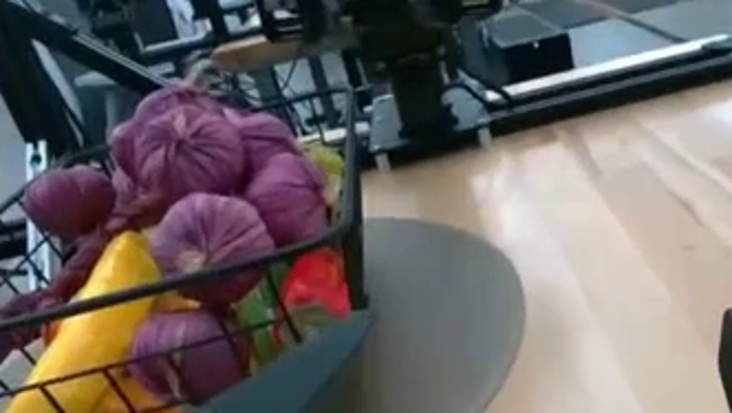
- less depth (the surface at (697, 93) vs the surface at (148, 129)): the surface at (148, 129)
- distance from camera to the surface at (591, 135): 66.0 cm
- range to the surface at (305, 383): 8.1 cm
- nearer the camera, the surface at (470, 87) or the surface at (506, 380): the surface at (506, 380)
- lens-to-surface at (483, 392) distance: 36.2 cm
